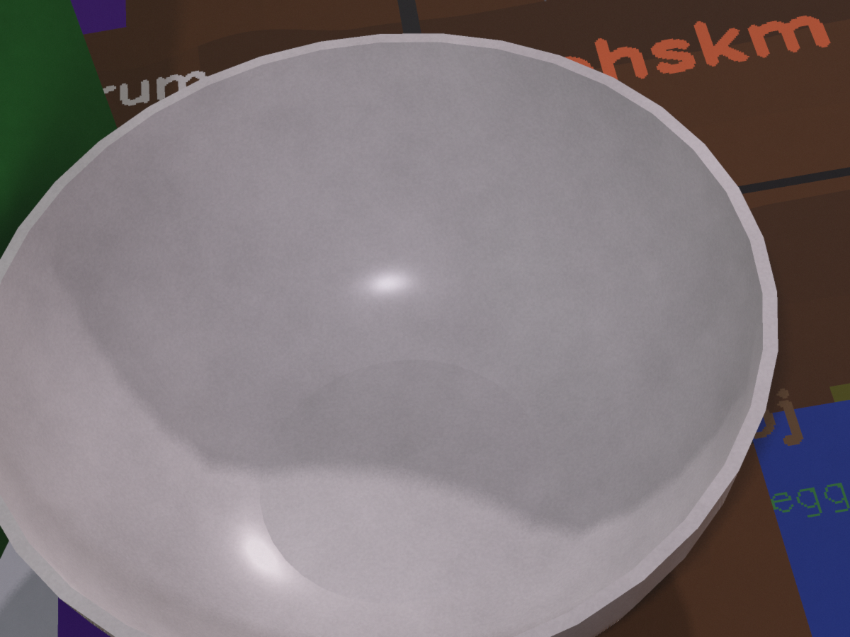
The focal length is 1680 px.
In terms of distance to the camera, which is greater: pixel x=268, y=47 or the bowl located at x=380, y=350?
Pixel x=268, y=47
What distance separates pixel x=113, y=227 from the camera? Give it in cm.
40.3 cm
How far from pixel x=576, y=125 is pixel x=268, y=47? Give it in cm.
14.2 cm
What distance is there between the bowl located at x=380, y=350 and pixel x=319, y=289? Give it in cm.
2.2 cm
